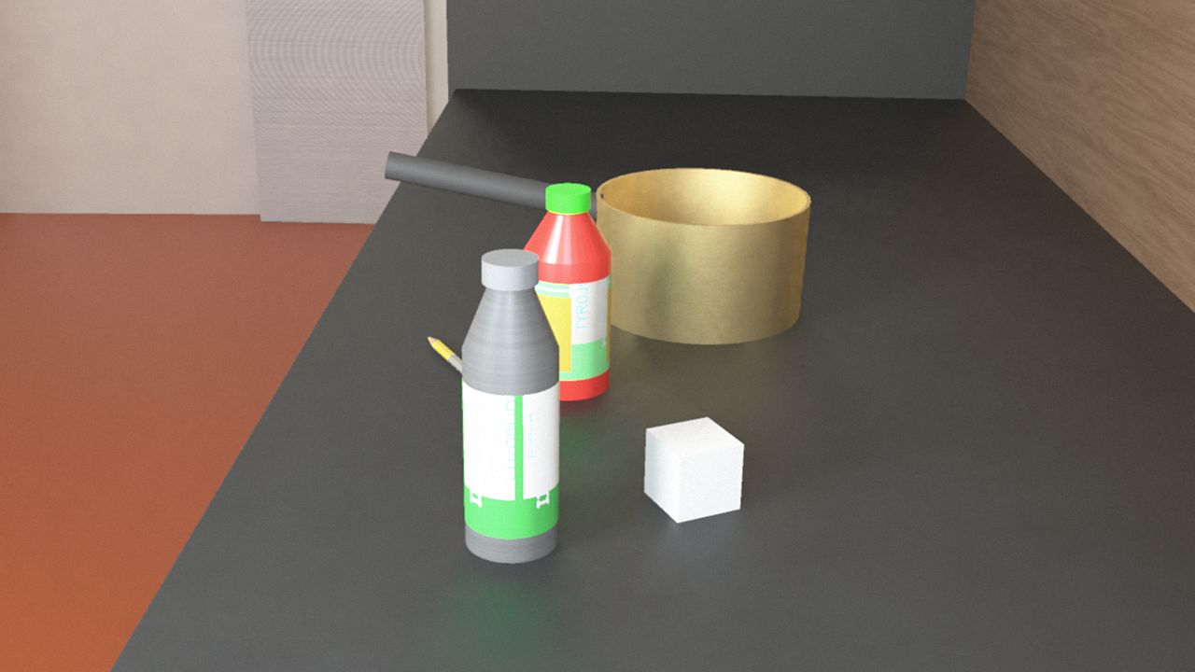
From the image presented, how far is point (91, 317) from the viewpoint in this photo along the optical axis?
9.704ft

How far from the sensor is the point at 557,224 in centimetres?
94.7

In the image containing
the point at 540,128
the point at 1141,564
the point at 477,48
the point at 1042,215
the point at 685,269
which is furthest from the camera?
the point at 477,48

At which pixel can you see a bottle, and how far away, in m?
(575, 289), 0.948 m

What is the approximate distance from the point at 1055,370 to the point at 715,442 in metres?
0.35

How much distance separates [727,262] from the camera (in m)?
1.05

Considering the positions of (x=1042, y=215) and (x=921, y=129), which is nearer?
(x=1042, y=215)

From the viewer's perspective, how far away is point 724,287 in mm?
1063

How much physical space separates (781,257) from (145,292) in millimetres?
2329

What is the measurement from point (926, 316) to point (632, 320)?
24.5cm

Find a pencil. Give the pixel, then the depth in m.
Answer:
(446,353), 1.037 m

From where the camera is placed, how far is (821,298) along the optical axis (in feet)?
3.88

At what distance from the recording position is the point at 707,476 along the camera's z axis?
0.81 metres

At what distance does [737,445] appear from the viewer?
816 mm

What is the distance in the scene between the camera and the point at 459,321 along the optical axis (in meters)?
1.12

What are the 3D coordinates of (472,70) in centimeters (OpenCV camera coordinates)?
(-17.4, -37.1, 197.2)

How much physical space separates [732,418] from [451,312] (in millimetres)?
288

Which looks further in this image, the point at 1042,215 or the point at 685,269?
the point at 1042,215

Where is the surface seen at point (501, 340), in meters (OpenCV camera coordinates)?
(-0.049, 0.002, 0.729)
